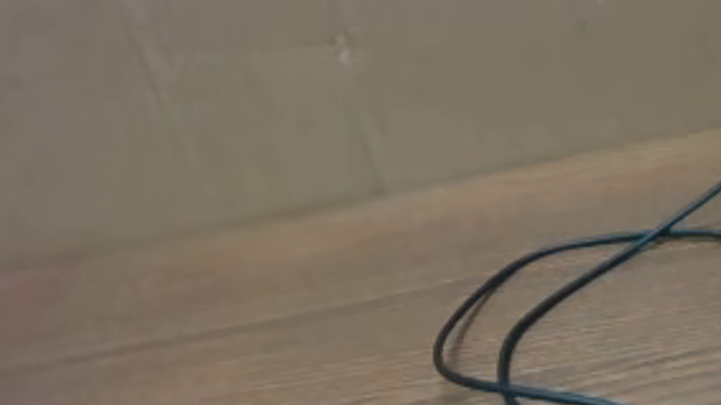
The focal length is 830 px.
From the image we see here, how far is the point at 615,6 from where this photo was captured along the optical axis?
566 millimetres

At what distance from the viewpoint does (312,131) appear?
0.660m

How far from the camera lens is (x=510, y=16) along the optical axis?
586 mm

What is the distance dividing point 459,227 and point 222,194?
0.222 m

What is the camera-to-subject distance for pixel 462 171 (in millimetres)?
646

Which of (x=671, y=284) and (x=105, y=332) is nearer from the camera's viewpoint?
(x=671, y=284)

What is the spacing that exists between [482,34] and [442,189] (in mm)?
122

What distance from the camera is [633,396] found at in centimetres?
36.1

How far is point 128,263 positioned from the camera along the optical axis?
0.702 meters

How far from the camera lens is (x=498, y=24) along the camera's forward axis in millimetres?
591

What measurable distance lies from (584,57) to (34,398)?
16.81 inches

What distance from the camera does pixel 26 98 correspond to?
0.703 metres

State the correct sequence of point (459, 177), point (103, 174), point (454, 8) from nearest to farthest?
1. point (454, 8)
2. point (459, 177)
3. point (103, 174)

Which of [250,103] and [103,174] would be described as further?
[103,174]

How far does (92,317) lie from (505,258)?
12.08 inches

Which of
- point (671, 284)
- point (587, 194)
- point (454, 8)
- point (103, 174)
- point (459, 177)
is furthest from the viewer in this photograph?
point (103, 174)

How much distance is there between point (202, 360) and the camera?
1.714 ft

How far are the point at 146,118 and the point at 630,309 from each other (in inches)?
16.62

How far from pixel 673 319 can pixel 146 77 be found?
445 mm

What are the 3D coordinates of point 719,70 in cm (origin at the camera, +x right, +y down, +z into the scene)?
(25.9, -9.7, 56.6)

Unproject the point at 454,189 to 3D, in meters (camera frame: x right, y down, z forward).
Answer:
(0.074, -0.010, 0.631)

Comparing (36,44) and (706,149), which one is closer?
(706,149)

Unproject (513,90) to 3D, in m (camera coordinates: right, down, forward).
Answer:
(0.115, -0.083, 0.609)
